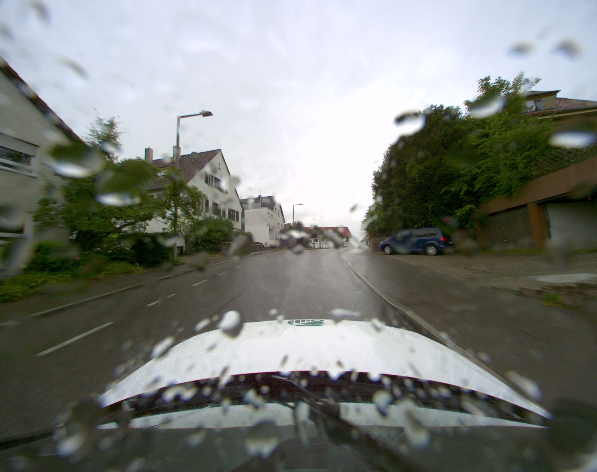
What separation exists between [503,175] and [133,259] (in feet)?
57.3

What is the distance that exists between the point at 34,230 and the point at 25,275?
14.2 feet

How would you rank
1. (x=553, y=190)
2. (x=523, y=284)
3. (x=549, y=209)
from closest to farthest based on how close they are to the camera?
(x=523, y=284) < (x=553, y=190) < (x=549, y=209)

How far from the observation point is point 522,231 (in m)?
10.5

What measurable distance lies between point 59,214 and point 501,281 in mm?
15652

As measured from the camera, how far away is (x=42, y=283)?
232 inches

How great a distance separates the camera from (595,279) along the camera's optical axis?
339 cm

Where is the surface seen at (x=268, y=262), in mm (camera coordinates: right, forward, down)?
(-1912, 12653, 1557)

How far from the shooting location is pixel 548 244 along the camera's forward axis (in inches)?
369

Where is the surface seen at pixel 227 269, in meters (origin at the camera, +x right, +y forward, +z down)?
(-3.44, 10.25, 1.58)

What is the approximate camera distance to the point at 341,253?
1809cm

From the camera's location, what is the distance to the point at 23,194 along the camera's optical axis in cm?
828

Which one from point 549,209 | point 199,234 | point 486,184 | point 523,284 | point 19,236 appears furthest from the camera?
point 199,234

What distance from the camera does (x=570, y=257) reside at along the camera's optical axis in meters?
7.14

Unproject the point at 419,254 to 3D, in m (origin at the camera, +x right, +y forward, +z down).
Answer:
(7.15, 13.64, 1.18)

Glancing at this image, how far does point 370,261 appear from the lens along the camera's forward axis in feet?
38.4

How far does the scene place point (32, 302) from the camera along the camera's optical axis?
5.38 metres

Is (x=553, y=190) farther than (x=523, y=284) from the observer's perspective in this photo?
Yes

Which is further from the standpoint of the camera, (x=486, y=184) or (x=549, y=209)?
(x=486, y=184)

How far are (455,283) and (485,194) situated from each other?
9627mm

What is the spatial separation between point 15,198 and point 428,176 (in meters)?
19.1

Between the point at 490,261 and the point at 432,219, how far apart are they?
639 cm

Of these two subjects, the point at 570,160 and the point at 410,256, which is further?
the point at 410,256
